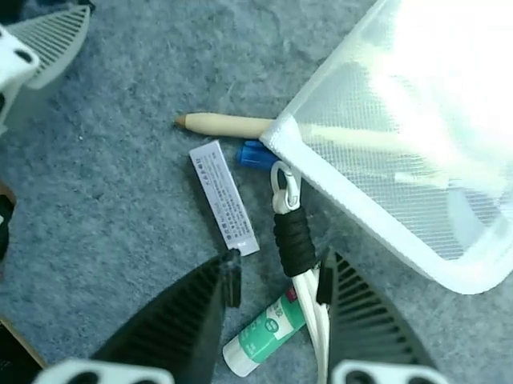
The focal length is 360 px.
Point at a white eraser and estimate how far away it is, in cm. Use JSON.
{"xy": [225, 199], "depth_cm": 17.9}
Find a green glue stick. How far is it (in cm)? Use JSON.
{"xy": [264, 331], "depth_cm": 19.1}
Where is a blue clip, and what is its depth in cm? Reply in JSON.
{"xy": [255, 154], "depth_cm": 18.1}
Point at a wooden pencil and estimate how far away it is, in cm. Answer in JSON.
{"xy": [228, 123], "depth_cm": 17.9}
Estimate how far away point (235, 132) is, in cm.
18.0
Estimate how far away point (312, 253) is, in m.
0.171
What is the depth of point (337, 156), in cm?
18.6
